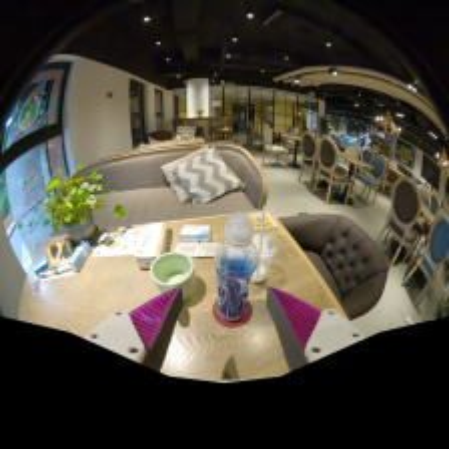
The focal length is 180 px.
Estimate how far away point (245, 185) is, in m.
1.330
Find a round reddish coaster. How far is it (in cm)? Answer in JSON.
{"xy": [249, 311], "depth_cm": 36.0}
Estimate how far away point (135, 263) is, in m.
0.470
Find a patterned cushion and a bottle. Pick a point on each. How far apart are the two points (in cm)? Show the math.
Patterned cushion: at (205, 177), depth ≈ 124.0 cm
Bottle: at (235, 259), depth ≈ 23.2 cm
Gap across the image ≈ 41.6 cm
Depth gap = 124.0 − 23.2 = 100.8 cm
Straight-line distance = √(gap across the image² + depth gap²) = √(41.6² + 100.8²) = 109.0 cm
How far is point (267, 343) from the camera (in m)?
0.290
